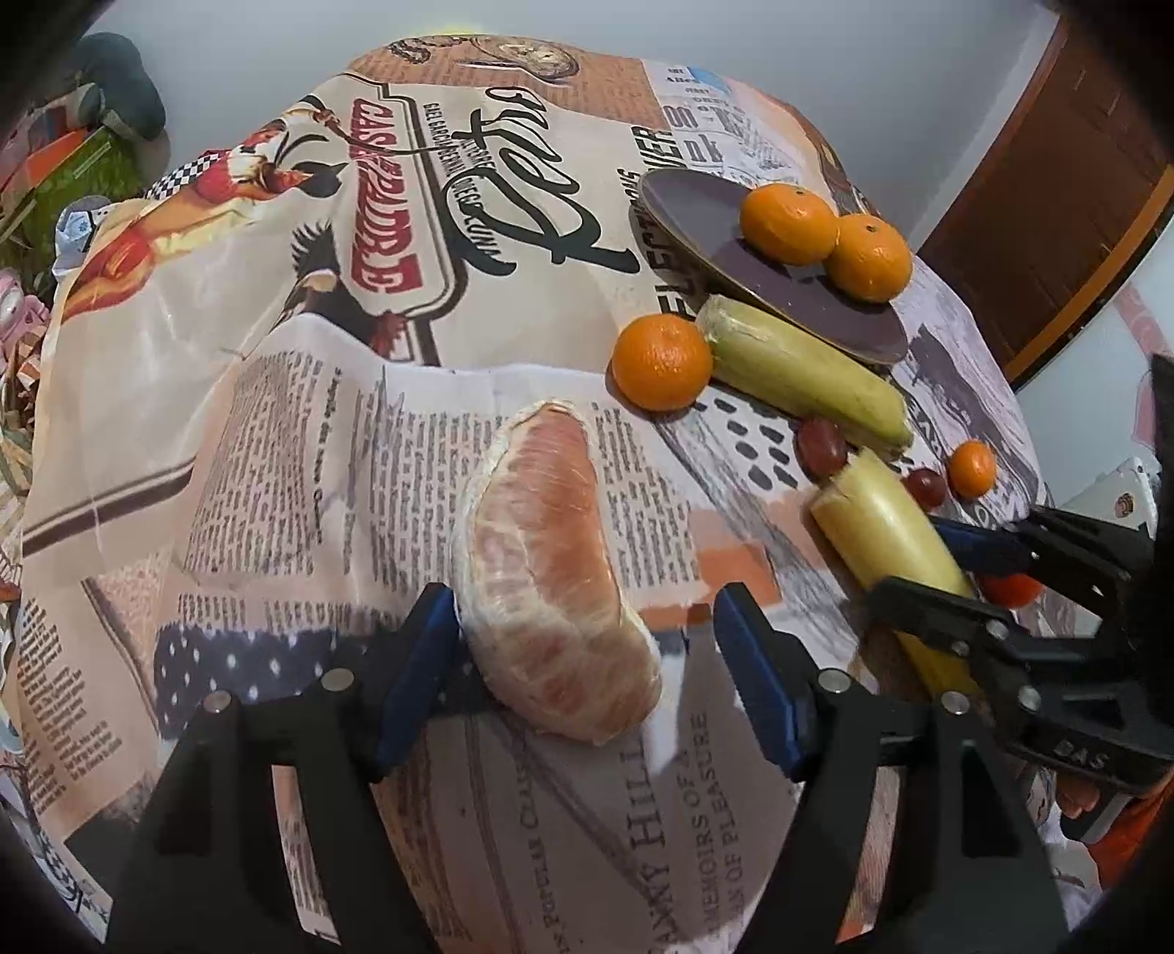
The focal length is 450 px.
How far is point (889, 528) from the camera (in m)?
0.129
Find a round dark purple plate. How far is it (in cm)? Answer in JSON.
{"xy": [695, 207], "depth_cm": 24.6}
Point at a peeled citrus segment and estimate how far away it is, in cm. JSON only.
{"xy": [560, 647], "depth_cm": 9.8}
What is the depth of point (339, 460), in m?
0.113
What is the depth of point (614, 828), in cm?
9.1
